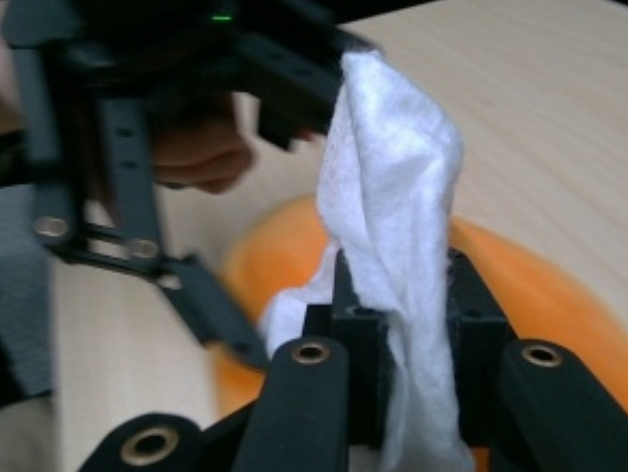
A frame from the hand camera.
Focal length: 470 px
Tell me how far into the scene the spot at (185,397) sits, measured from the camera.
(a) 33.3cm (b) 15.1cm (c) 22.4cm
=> c
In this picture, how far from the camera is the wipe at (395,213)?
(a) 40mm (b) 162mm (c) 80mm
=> c
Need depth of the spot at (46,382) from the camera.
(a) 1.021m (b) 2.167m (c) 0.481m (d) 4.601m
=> a
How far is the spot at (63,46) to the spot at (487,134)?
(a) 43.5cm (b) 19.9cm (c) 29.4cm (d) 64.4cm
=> c
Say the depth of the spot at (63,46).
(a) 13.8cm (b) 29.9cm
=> a
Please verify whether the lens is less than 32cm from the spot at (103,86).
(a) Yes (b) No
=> a
